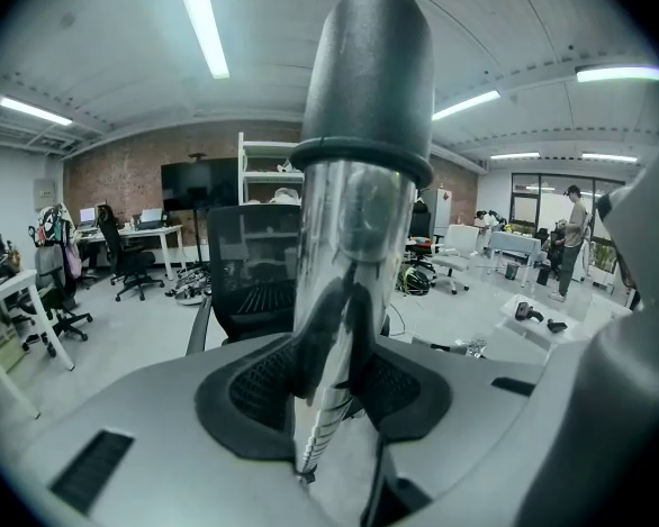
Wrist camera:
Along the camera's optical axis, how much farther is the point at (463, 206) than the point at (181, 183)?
about 2.72 m
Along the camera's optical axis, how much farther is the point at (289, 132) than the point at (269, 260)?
about 1.86 m
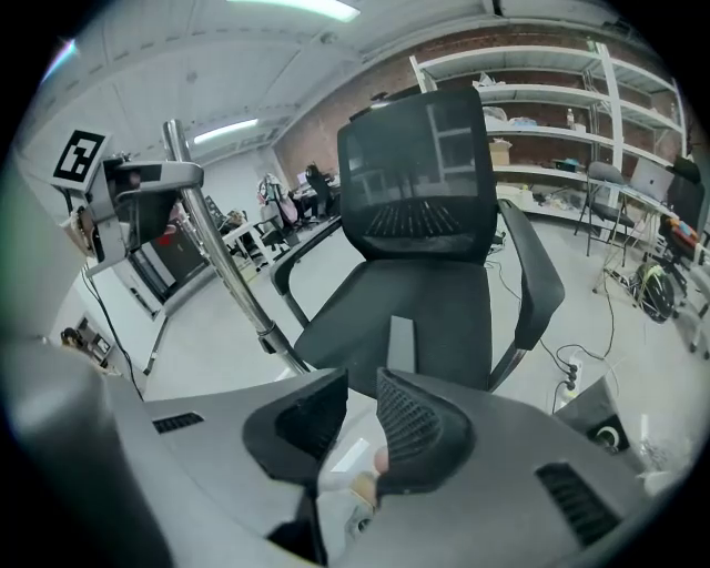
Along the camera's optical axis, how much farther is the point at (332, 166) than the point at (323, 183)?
about 0.95 m
